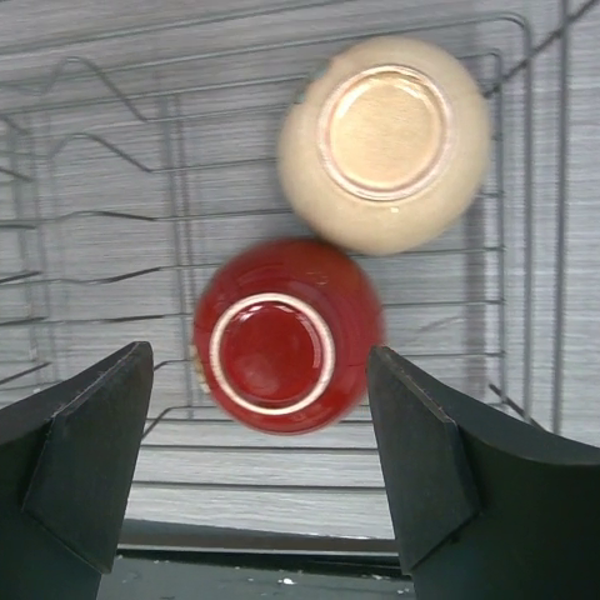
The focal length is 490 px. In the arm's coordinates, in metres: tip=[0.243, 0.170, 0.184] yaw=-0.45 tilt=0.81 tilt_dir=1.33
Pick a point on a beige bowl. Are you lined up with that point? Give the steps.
Beige bowl: at (384, 143)
Where the gripper would land, going straight down: (297, 322)
Offset right in the picture ≈ 0.038 m
Offset up in the picture ≈ 0.082 m
Picture right, in the arm's axes = (cos(yaw), sin(yaw)) = (cos(-0.45), sin(-0.45)) = (0.900, -0.435)
Picture up, in the arm's axes = (-sin(yaw), cos(yaw)) = (0.435, 0.900)
Move = offset right * picture right + offset up * picture up = 0.038 * (0.900, -0.435) + 0.082 * (0.435, 0.900) = (0.070, 0.057) m
New position = tip + move = (0.243, 0.170) + (0.070, 0.057) = (0.313, 0.227) m
Distance to move = sqrt(0.070^2 + 0.057^2) = 0.090 m
Lined up (within 0.02 m)? 0.090 >= 0.02, so no
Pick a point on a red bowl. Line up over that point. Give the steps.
Red bowl: at (286, 318)
Where the gripper would land, going straight down: (297, 322)
Offset right in the picture ≈ -0.005 m
Offset up in the picture ≈ 0.002 m
Picture right, in the arm's axes = (cos(yaw), sin(yaw)) = (cos(-0.45), sin(-0.45)) = (0.900, -0.435)
Picture up, in the arm's axes = (-sin(yaw), cos(yaw)) = (0.435, 0.900)
Move = offset right * picture right + offset up * picture up = -0.005 * (0.900, -0.435) + 0.002 * (0.435, 0.900) = (-0.004, 0.004) m
New position = tip + move = (0.243, 0.170) + (-0.004, 0.004) = (0.239, 0.174) m
Distance to move = sqrt((-0.004)^2 + 0.004^2) = 0.006 m
Lined up before the move (within 0.02 m)? 0.006 < 0.02, so yes
